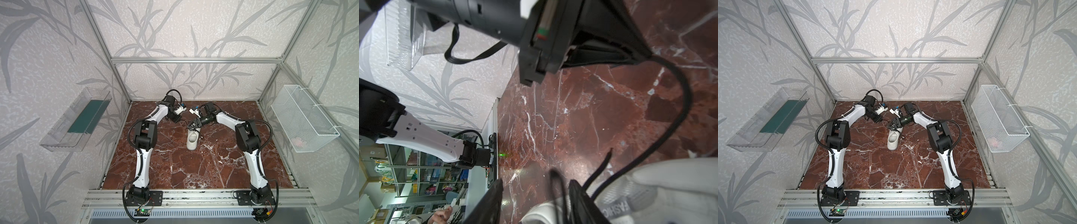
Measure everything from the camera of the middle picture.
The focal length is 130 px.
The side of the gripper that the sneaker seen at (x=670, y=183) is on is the right.
